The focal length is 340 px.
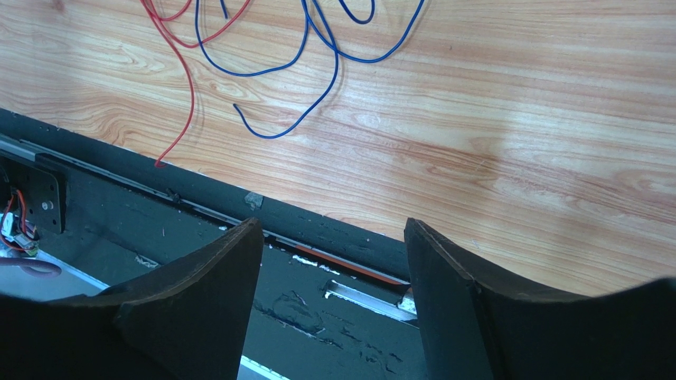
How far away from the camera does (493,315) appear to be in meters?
0.07

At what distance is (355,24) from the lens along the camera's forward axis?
0.699ft

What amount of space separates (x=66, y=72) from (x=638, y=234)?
466 mm

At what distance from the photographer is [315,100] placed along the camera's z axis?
234 mm

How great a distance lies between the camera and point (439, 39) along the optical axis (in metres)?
0.20

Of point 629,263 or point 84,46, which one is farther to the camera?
point 84,46

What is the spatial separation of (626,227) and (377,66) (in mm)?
166

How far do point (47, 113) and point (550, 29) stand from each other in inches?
17.51

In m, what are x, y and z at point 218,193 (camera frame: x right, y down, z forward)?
(-0.104, 0.005, 0.306)

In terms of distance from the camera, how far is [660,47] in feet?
0.53

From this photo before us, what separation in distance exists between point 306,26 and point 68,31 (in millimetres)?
247

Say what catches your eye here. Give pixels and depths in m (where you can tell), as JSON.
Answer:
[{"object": "blue strand", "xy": [312, 107]}, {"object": "wooden table", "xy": [516, 119], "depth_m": 0.191}, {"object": "red strand", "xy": [192, 98]}]

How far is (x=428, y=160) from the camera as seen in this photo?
21.5 cm

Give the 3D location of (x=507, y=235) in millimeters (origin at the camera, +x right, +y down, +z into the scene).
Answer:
(106, 29, 207)

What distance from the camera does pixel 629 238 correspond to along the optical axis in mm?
183

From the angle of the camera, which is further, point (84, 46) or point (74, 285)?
point (74, 285)

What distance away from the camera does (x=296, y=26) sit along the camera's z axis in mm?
228

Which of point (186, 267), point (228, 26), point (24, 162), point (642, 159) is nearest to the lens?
point (186, 267)
